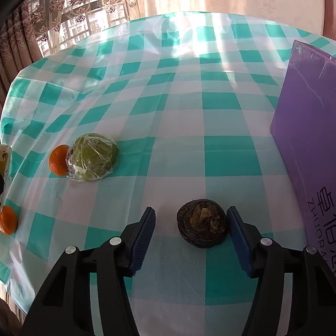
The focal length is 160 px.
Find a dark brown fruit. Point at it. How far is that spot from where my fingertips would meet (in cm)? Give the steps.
Where the fingertips would meet: at (192, 215), depth ≈ 12.9 cm
Dark brown fruit: at (202, 222), depth ≈ 10.2 cm
Ahead = object depth - fingertip depth = 10.2 - 12.9 = -2.7 cm
Right of the fingertips ≈ 0.6 cm
Down from the fingertips ≈ -0.3 cm
Straight-line distance = sqrt(ahead^2 + right^2 + down^2) = sqrt((-2.7)^2 + 0.6^2 + (-0.3)^2) = 2.8 cm
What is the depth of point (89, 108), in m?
0.266
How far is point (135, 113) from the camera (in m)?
0.226
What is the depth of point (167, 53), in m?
0.379
